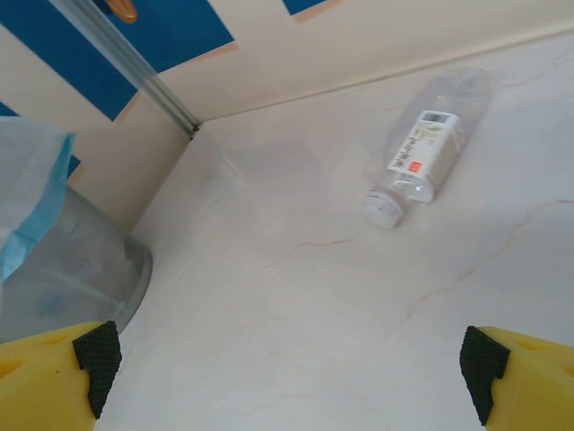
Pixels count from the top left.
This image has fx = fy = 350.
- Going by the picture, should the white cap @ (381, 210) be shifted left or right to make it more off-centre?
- right
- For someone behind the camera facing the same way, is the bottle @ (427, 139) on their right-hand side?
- yes
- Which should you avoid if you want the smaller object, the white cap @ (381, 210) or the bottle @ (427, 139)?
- the bottle
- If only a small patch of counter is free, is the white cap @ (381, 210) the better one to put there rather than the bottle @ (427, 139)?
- yes
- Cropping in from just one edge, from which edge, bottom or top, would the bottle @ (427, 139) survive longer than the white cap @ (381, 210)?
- bottom
